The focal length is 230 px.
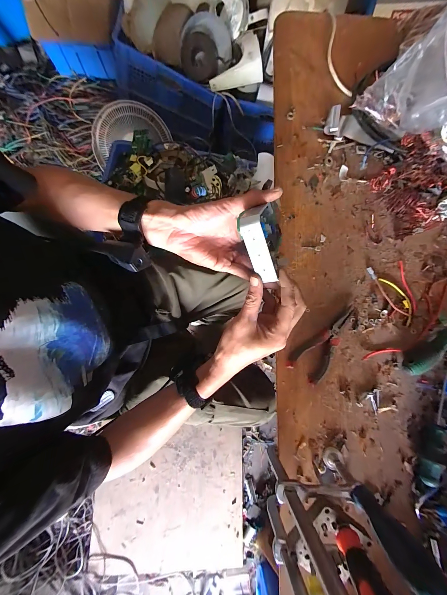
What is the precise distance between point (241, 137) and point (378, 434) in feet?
4.095

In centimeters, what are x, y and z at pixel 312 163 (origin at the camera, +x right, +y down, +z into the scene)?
(18.1, -27.2, 46.1)

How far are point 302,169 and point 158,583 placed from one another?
149.6cm

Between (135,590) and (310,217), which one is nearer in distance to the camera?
(310,217)

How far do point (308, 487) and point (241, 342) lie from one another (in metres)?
0.206

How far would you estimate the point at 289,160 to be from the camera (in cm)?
46.4

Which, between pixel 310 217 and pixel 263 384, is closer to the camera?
pixel 310 217

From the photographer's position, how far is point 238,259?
1.067 ft

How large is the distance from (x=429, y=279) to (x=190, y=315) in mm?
503

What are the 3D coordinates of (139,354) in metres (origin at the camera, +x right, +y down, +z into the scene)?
(-0.181, 0.123, 0.490)

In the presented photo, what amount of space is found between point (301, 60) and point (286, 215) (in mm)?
385

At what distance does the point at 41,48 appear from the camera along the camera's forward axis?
1232mm

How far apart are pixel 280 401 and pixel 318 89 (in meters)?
0.656

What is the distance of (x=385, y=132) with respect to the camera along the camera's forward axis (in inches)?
17.52

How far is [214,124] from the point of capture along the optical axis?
1.027m

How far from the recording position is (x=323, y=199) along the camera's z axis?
44.7 cm

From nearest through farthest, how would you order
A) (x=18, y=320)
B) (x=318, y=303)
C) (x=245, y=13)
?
(x=18, y=320) → (x=318, y=303) → (x=245, y=13)

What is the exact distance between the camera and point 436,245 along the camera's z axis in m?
0.433

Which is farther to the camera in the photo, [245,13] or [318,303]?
[245,13]

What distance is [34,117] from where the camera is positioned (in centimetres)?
120.0

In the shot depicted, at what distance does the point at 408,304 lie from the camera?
40.8 cm

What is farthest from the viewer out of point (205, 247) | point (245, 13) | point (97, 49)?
point (97, 49)

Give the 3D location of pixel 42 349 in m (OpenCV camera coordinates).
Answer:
(-0.212, 0.060, 0.266)
